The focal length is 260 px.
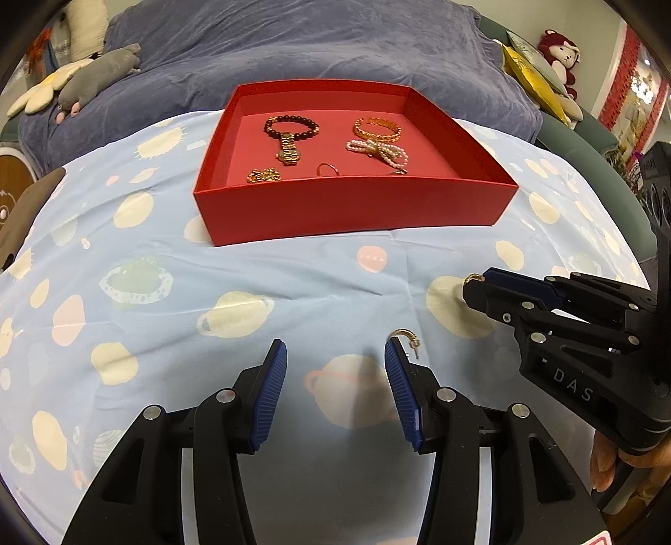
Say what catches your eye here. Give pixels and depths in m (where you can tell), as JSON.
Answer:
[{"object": "red box", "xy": [352, 205], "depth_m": 0.159}, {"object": "dark bead bracelet", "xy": [292, 125]}, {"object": "blue-covered bed", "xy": [293, 45]}]

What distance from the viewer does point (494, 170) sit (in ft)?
0.612

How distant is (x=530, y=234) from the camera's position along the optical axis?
21.7cm

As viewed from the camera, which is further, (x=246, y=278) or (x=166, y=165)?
(x=166, y=165)

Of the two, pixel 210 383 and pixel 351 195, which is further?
pixel 351 195

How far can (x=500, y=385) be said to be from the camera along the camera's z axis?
0.131 m

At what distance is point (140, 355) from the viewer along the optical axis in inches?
4.57

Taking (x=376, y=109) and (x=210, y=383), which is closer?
(x=210, y=383)

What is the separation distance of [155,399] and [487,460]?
0.191m

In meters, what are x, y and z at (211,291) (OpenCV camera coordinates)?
(-0.075, 0.006, 0.144)

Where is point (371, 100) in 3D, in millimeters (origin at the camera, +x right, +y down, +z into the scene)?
(48, -253, 296)

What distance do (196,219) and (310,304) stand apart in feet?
0.379

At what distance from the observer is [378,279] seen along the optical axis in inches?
6.33

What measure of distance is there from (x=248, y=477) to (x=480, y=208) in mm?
239

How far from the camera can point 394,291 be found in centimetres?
15.9

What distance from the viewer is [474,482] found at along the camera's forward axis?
0.134 feet

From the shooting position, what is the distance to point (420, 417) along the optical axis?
70mm

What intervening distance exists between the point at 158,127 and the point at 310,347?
0.374 metres
